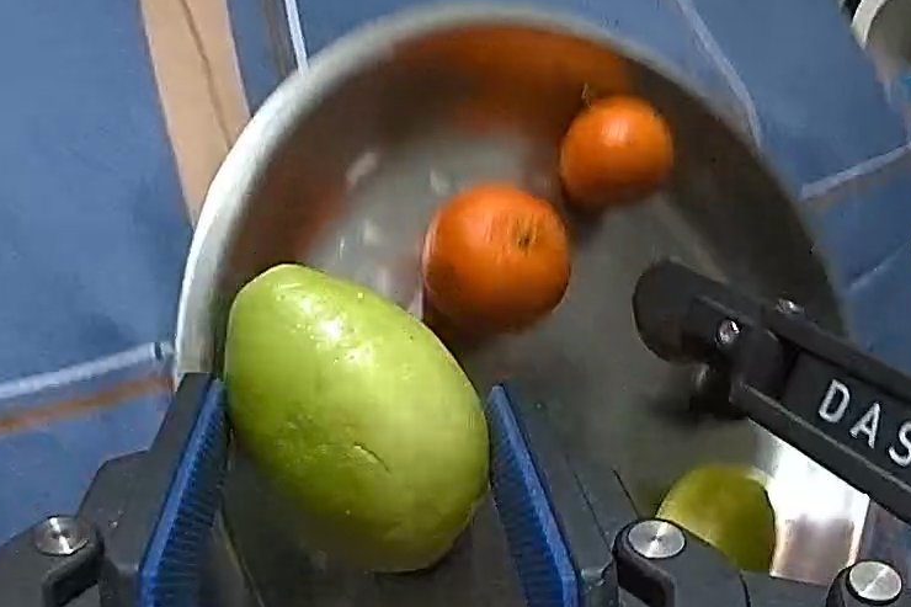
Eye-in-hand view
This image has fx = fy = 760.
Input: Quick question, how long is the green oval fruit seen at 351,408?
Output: 5.1 cm
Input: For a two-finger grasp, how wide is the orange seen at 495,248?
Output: 3.8 cm
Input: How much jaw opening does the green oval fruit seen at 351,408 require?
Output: 3.3 cm
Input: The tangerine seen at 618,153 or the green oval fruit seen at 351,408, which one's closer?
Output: the green oval fruit
